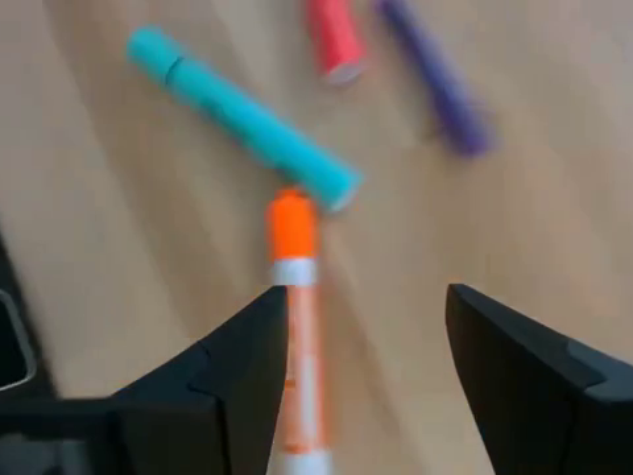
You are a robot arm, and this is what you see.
### Which is nearer to bumping into the bottom border of the picture: the red marker at x=335, y=37 or the teal marker at x=239, y=116?
The teal marker.

### Which of the red marker at x=335, y=37 or the teal marker at x=239, y=116 would a wiper moving upward from the image's bottom border reach sooner?
The teal marker.

### If a cloth were dragged sideways across the view toward the left, which would be the final one it met, the purple marker at x=433, y=77 or the red marker at x=335, y=37?
The red marker.

### If I drag the teal marker at x=239, y=116 straight toward the red marker at x=335, y=37, which way does it move in the image, right or left?
Right.

### Shove the purple marker at x=433, y=77 away from the teal marker at x=239, y=116: does it go right or left in this picture?
Right.

